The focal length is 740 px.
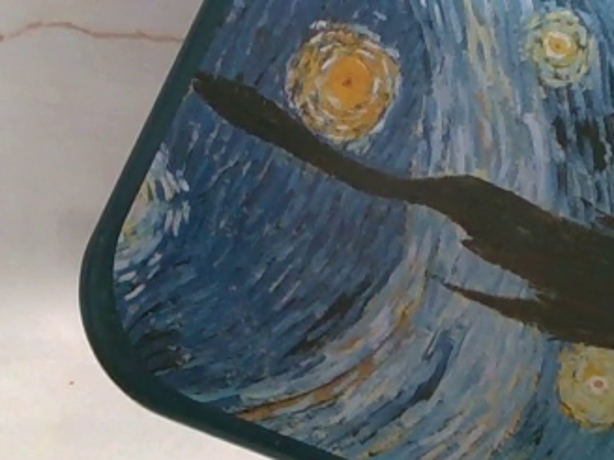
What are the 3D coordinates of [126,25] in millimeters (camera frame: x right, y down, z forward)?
(-36, -41, 148)

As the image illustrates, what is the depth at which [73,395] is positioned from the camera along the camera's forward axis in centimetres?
14.6

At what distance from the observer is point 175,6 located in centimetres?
15.0

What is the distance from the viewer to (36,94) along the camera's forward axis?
0.145 metres

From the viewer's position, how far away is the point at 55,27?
5.74 inches

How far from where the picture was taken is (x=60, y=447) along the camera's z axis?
0.478ft

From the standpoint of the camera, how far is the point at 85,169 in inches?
5.78

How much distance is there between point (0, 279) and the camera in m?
0.144

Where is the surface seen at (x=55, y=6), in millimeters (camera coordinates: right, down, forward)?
(-50, -44, 146)

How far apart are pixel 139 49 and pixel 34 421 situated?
3.00 inches

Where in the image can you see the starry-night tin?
(577, 146)

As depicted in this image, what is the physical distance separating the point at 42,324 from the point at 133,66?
0.054 meters

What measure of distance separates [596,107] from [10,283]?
0.110 m

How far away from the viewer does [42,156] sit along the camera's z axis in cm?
14.5
